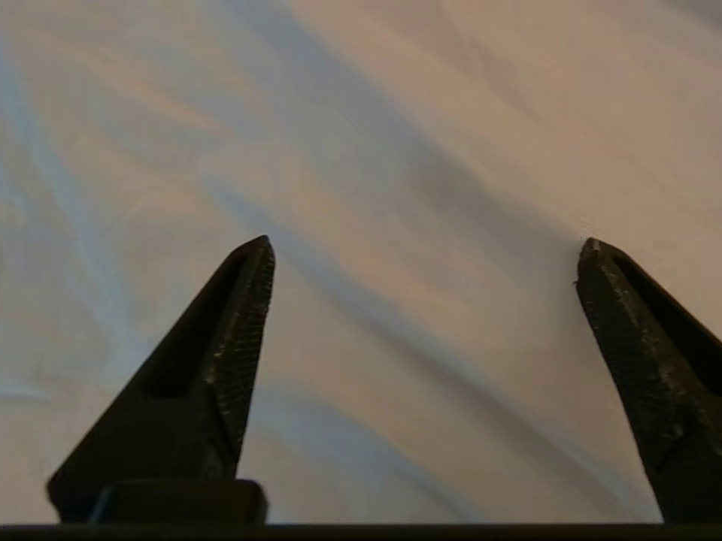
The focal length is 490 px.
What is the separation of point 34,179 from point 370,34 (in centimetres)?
13.6

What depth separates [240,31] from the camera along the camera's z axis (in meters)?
0.192

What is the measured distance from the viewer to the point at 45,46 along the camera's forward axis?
195mm

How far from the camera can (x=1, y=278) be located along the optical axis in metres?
0.174

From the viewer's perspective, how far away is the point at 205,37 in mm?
191

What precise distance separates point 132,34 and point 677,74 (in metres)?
0.216

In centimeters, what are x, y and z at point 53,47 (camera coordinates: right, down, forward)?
(-11.8, -8.6, 19.4)

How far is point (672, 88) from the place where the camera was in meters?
0.186

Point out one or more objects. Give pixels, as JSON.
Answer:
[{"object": "creased duvet", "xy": [395, 188]}]

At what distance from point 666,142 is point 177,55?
0.191 m

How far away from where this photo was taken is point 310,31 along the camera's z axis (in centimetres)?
19.4

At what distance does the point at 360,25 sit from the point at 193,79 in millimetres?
70

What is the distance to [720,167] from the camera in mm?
177

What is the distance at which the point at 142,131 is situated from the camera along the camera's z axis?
176 mm

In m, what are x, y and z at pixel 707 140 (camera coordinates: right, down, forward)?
(0.136, -0.051, 0.180)
